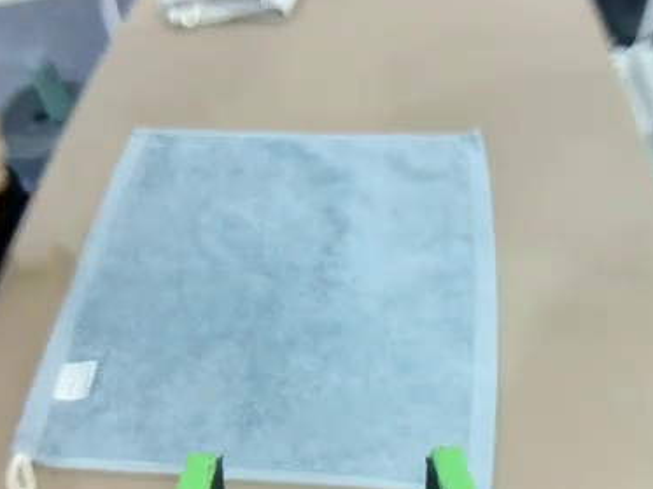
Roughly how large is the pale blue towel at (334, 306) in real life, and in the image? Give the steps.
True size ≈ 34.8 cm
Edge pixels: (71, 288), (495, 318)
Size in pixels = sqrt((495 - 71)^2 + (318 - 288)^2) = 425 px
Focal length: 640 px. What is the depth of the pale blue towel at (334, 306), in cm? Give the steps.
Distance = focal length * true size / size in pixels = 640 * 34.8 / 425 = 52.4 cm
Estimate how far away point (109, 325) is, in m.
0.49
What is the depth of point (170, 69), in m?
0.66
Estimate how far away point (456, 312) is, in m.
0.48
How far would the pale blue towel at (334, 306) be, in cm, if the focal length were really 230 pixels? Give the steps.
Distance = focal length * true size / size in pixels = 230 * 34.8 / 425 = 18.8 cm
